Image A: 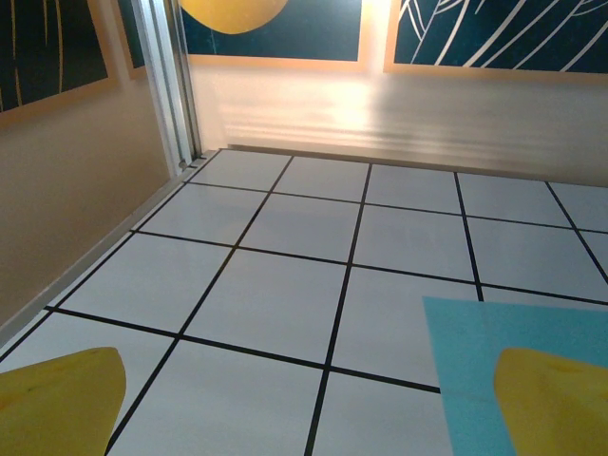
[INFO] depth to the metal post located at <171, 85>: 18.4 inches
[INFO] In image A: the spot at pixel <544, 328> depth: 10.0 inches
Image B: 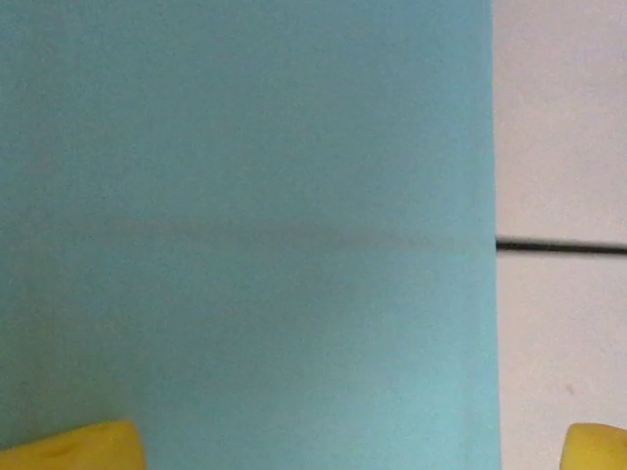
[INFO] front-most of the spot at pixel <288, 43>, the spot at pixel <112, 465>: the spot at pixel <112, 465>
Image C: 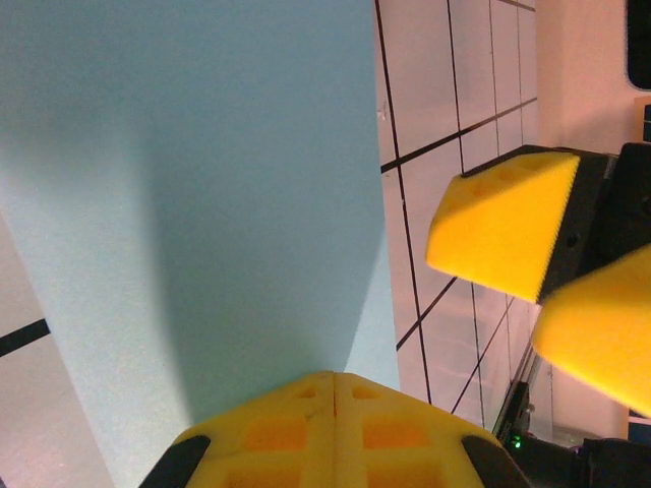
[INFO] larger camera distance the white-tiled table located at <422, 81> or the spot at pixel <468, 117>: the spot at pixel <468, 117>
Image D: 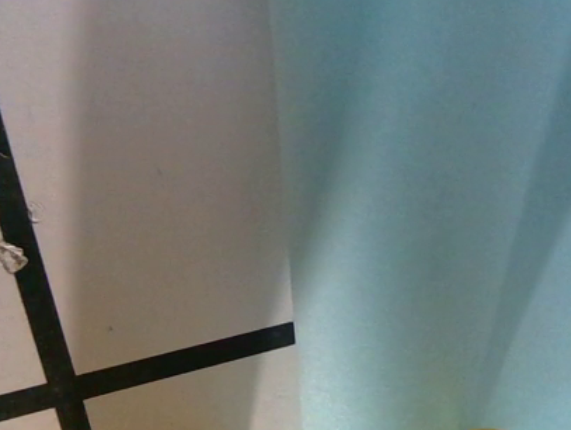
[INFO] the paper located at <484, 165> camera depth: 3.6 inches
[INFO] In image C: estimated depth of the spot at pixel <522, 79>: 17.2 inches
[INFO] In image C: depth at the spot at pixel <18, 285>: 3.4 inches
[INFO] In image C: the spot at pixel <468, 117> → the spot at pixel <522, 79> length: 7.4 inches
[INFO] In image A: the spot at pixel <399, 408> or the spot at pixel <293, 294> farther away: the spot at pixel <293, 294>
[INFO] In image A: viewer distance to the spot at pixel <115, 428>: 7.8 inches
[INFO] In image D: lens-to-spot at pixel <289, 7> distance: 3.2 inches
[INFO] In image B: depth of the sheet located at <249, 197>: 4.2 inches
